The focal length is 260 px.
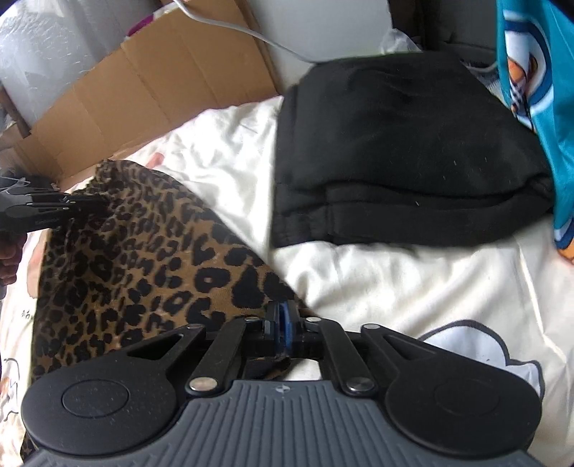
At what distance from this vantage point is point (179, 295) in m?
0.186

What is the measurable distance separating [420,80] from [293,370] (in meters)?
0.295

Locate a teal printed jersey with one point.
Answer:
[538,89]

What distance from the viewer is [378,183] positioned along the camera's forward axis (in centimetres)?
16.3

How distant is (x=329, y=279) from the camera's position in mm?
168

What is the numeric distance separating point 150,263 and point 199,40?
1.129 ft

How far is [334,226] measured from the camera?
0.176 metres

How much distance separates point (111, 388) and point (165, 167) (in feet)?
1.125

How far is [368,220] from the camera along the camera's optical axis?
0.541 feet

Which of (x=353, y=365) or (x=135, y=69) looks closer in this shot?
(x=353, y=365)

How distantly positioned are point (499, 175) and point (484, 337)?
0.359 ft

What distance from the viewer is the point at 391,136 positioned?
17.6 cm

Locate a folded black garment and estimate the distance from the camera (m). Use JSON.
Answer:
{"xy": [394, 151], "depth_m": 0.168}

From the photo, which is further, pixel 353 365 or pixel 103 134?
pixel 103 134

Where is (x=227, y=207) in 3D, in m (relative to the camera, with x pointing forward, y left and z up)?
(0.241, 0.052, 0.032)

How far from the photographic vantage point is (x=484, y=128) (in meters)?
0.161

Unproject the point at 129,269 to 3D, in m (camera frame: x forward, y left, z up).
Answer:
(0.226, 0.149, -0.026)

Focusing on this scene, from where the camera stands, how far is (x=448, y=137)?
169mm

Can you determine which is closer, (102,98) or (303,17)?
(303,17)
